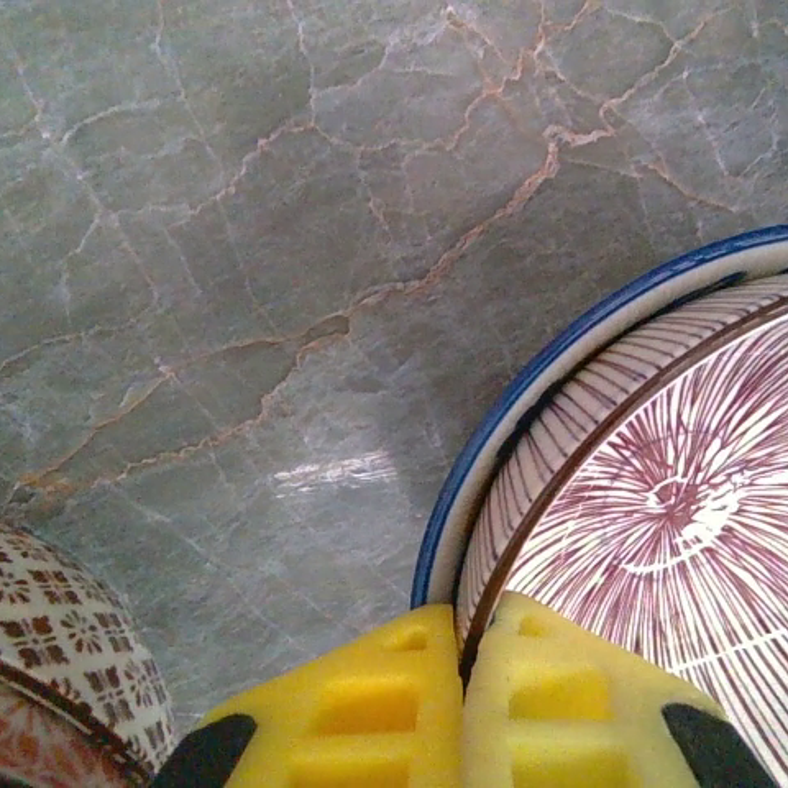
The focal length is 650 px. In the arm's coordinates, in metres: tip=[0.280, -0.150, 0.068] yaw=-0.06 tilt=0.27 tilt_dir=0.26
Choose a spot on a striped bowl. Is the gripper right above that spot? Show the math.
Striped bowl: at (772, 542)
Where the gripper would land: (413, 461)
Error right in the picture ≈ 0.073 m
Error up in the picture ≈ -0.016 m
Picture right, in the arm's axes = (cos(yaw), sin(yaw)) = (cos(-0.06), sin(-0.06)) = (0.998, -0.060)
Picture up, in the arm's axes = (-sin(yaw), cos(yaw)) = (0.060, 0.998)
Move = error right × picture right + error up × picture up = 0.073 × (0.998, -0.060) + (-0.016) × (0.060, 0.998) = (0.072, -0.020) m
New position = tip + move = (0.280, -0.150) + (0.072, -0.020) = (0.352, -0.170) m
Length of the move = √(0.072² + (-0.020)²) = 0.075 m
Lined up (within 0.02 m)? 0.075 ≥ 0.02, so no
